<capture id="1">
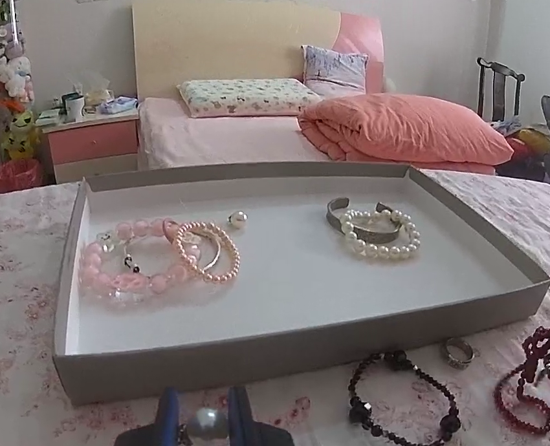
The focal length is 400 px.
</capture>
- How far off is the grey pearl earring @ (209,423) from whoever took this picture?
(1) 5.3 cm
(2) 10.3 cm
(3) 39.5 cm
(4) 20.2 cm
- (2) 10.3 cm
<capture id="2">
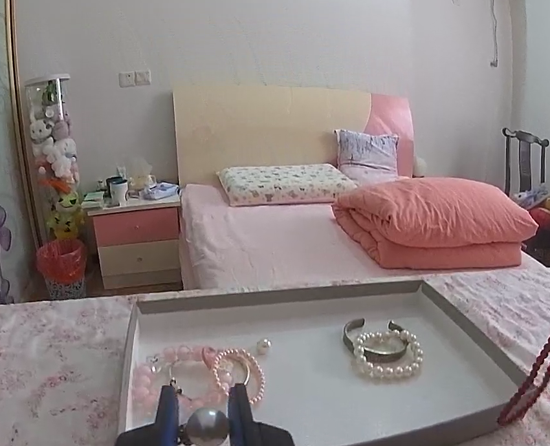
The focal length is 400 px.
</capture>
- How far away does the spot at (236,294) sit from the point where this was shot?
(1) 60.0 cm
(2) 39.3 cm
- (2) 39.3 cm
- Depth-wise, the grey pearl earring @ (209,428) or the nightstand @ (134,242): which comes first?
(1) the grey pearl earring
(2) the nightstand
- (1) the grey pearl earring
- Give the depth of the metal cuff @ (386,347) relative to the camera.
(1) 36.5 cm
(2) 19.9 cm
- (1) 36.5 cm
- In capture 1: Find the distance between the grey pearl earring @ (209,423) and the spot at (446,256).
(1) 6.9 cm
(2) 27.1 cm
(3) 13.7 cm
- (2) 27.1 cm
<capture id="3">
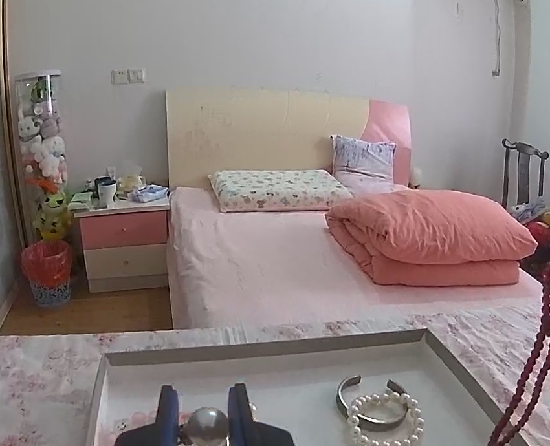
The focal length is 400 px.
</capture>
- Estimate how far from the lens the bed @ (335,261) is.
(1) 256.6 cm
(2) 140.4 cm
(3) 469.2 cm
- (2) 140.4 cm
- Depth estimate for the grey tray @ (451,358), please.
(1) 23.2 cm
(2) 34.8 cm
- (2) 34.8 cm
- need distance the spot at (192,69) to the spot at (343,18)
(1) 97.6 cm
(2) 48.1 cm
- (1) 97.6 cm
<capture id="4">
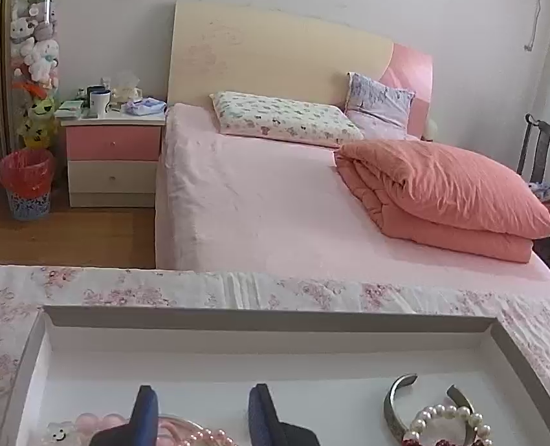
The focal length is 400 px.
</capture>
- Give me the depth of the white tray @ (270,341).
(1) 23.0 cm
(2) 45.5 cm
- (1) 23.0 cm
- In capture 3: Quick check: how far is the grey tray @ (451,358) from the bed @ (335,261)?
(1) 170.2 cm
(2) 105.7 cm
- (2) 105.7 cm
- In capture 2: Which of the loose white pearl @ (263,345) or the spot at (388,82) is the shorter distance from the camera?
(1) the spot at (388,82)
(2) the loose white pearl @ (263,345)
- (2) the loose white pearl @ (263,345)
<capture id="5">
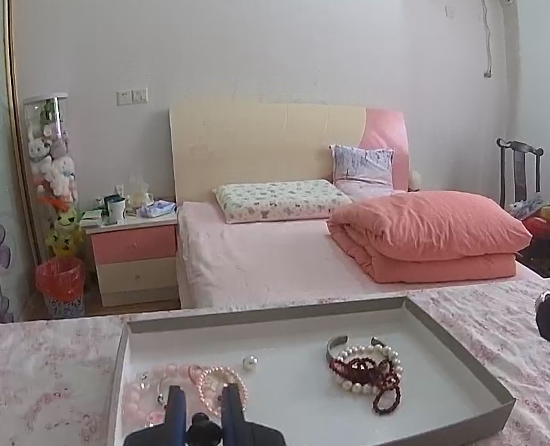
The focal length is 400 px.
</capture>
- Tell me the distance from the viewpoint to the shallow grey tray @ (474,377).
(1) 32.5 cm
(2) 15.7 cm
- (1) 32.5 cm
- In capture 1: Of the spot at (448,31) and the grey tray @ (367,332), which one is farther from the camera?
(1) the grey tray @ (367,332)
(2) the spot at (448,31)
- (2) the spot at (448,31)
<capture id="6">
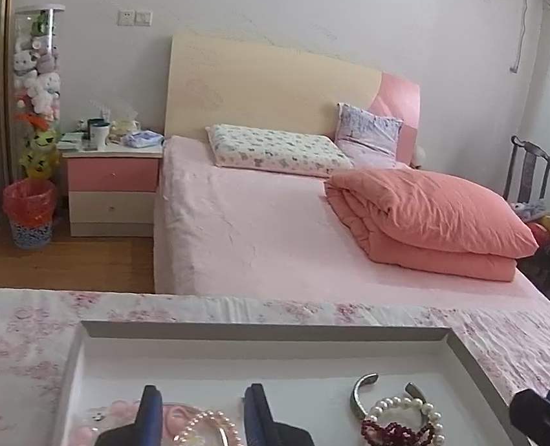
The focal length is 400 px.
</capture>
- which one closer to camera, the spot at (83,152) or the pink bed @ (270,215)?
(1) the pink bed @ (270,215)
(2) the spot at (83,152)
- (1) the pink bed @ (270,215)
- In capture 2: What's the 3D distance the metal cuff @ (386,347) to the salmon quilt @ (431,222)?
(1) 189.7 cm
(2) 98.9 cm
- (2) 98.9 cm
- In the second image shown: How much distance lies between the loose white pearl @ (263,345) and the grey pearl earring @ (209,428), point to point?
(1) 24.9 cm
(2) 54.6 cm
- (1) 24.9 cm
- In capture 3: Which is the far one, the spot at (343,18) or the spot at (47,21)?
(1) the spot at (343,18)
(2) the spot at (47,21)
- (1) the spot at (343,18)
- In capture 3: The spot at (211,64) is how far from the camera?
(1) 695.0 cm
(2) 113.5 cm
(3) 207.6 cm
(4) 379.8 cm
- (3) 207.6 cm
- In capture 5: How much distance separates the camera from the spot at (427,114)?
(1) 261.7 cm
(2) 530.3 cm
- (1) 261.7 cm
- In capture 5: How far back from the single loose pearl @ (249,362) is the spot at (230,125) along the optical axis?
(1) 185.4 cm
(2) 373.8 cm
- (1) 185.4 cm
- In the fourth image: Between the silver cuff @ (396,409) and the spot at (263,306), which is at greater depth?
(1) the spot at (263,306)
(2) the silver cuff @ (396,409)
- (1) the spot at (263,306)
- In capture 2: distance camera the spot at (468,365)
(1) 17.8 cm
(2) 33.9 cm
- (2) 33.9 cm
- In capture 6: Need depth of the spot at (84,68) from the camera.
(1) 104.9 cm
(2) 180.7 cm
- (2) 180.7 cm
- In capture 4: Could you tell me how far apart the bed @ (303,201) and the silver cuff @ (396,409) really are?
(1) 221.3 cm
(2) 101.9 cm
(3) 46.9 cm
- (2) 101.9 cm
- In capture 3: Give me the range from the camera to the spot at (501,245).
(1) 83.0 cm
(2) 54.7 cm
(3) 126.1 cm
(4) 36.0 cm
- (3) 126.1 cm
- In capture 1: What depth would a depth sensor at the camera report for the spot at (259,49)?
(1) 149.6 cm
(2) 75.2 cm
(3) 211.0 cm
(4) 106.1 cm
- (3) 211.0 cm
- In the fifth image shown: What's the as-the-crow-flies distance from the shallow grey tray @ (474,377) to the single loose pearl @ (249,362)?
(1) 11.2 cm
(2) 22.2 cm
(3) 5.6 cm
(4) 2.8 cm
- (2) 22.2 cm
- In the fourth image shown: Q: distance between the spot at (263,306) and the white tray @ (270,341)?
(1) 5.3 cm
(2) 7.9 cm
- (1) 5.3 cm
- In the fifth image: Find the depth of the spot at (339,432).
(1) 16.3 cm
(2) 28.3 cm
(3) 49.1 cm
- (2) 28.3 cm
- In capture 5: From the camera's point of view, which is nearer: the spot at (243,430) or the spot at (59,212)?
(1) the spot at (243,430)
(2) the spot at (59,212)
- (1) the spot at (243,430)
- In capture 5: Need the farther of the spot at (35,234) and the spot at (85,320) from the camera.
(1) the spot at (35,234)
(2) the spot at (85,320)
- (1) the spot at (35,234)
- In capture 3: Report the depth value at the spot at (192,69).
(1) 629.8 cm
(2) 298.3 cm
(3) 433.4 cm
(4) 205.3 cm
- (4) 205.3 cm
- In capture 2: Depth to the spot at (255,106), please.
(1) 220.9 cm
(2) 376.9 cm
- (1) 220.9 cm
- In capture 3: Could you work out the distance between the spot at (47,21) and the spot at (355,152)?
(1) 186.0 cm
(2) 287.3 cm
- (1) 186.0 cm
